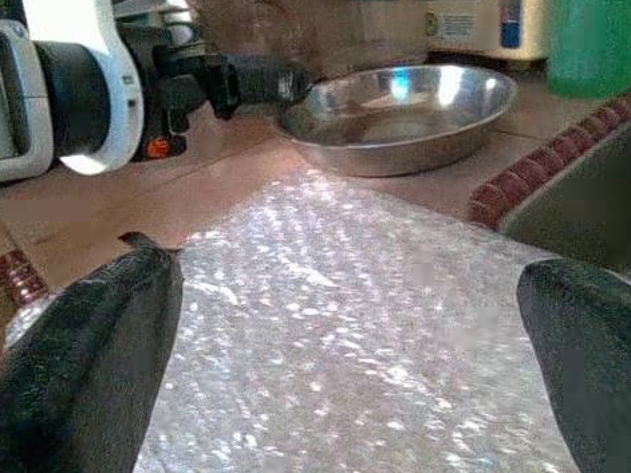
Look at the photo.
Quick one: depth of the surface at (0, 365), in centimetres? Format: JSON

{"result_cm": 6.4}

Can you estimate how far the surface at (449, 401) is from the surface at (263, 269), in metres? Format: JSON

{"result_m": 0.106}

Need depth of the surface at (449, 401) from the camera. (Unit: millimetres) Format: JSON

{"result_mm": 155}

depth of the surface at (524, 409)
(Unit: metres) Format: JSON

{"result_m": 0.148}

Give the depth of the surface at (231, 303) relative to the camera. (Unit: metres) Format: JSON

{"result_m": 0.218}

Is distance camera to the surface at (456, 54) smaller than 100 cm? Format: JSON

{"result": true}

